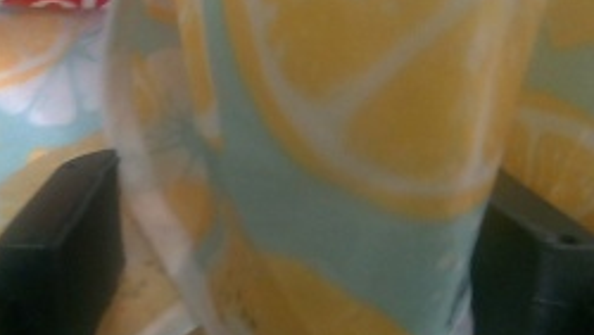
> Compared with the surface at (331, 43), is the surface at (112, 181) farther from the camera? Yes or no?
yes
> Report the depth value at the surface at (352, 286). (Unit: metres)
Its depth is about 0.076 metres.
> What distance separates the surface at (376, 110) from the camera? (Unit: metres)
0.068 metres from the camera.
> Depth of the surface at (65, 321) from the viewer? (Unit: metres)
Roughly 0.069 metres.
